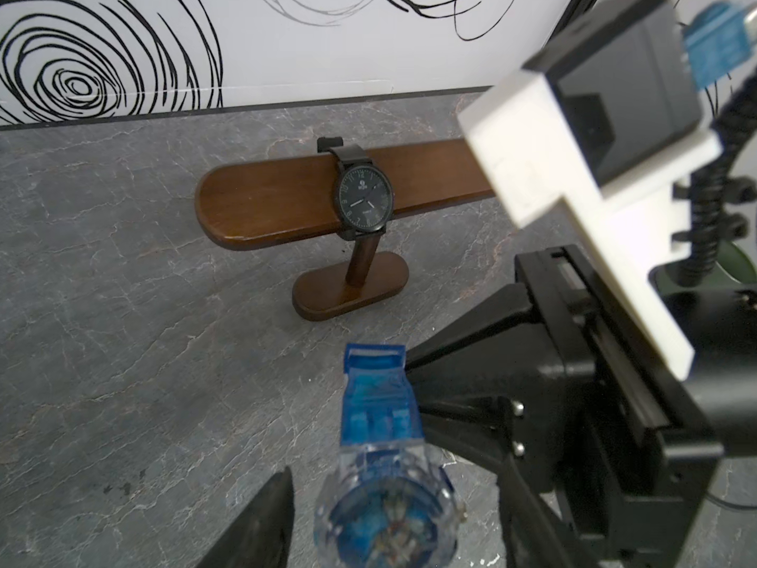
Q: Actual length of the black watch at 363,192, please. Tell me briefly.
A: Approximately 0.057 metres.
Q: Of the black watch at 363,192 and the translucent blue watch at 388,505, which one is farther from the camera? Tell me briefly.
A: Farther: the black watch
Q: Tell me the distance from the camera to the dark brown wooden stand at 262,205. Tell me briefly.
A: Approximately 0.206 metres.
